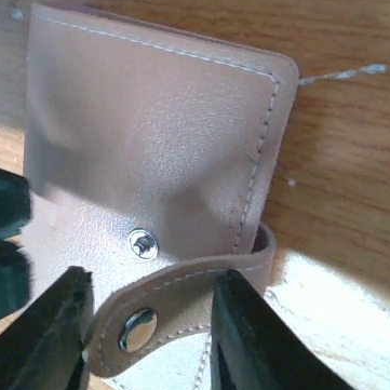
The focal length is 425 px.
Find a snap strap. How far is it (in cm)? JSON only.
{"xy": [167, 309], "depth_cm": 8.8}
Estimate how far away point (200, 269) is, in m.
0.09
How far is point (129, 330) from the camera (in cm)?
8.5
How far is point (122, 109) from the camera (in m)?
0.10
